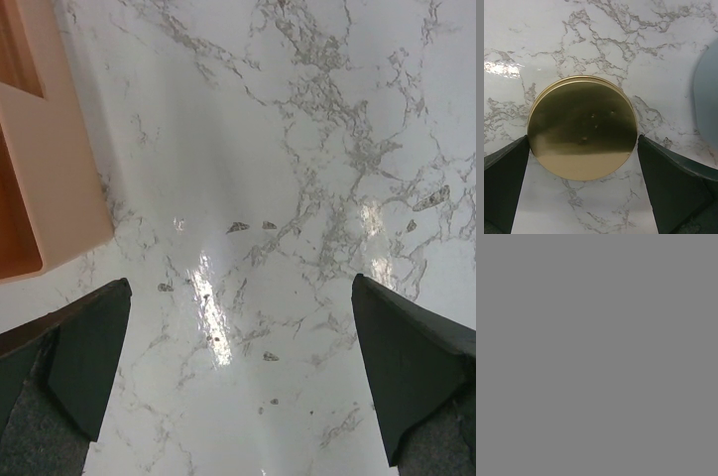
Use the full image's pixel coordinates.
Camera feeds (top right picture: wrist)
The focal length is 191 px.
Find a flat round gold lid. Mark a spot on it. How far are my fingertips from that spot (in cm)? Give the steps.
Where the fingertips would meet: at (582, 144), depth ≈ 14.9 cm
Flat round gold lid: at (582, 122), depth ≈ 13.5 cm
Ahead = object depth - fingertip depth = 13.5 - 14.9 = -1.4 cm
Right of the fingertips ≈ 0.0 cm
Down from the fingertips ≈ -1.7 cm
Distance = sqrt(ahead^2 + right^2 + down^2) = sqrt((-1.4)^2 + 0.0^2 + (-1.7)^2) = 2.2 cm
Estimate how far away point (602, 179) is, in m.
0.171
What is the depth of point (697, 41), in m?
0.136
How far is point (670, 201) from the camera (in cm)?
9.5
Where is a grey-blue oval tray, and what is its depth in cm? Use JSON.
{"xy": [713, 97], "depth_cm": 11.7}
